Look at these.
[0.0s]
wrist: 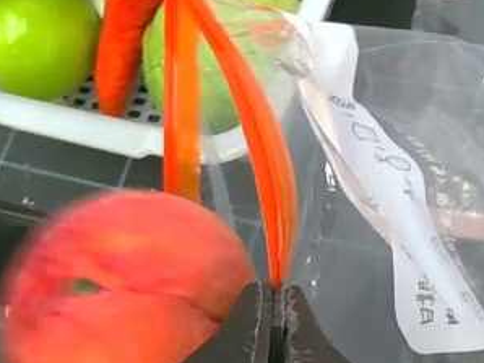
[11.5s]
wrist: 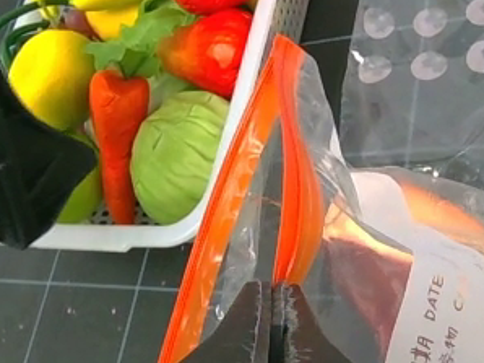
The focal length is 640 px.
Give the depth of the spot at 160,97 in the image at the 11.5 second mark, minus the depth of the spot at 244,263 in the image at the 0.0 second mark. 31.2 centimetres
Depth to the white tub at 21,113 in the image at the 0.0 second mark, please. 34.1 centimetres
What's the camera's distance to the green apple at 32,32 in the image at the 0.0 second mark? 37.6 centimetres
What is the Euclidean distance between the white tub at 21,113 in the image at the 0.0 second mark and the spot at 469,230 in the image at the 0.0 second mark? 24.6 centimetres
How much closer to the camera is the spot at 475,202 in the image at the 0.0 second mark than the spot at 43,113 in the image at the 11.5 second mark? 12.7 centimetres
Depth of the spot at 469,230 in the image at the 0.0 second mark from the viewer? 33.8 centimetres
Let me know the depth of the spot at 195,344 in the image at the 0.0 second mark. 13.3 centimetres
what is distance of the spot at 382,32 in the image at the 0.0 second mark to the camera 38.6 centimetres
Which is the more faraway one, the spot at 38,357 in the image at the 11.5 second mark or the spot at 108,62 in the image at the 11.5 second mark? the spot at 38,357 in the image at the 11.5 second mark
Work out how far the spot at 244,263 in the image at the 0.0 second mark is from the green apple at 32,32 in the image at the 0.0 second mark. 27.3 centimetres
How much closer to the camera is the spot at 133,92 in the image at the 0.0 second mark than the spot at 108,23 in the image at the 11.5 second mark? 10.3 centimetres
